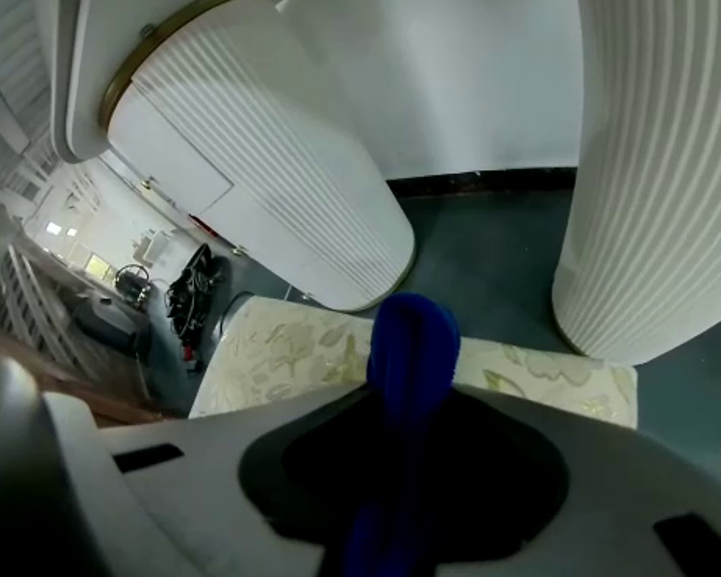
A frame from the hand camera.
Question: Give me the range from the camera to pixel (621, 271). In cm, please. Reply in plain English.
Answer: It's about 15.8 cm away.

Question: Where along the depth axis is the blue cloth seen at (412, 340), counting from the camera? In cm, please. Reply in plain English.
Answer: Roughly 9.0 cm.

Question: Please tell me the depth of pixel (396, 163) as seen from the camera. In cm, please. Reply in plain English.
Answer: Approximately 70.8 cm.

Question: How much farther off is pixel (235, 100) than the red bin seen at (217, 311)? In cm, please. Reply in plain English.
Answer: I don't see a red bin.

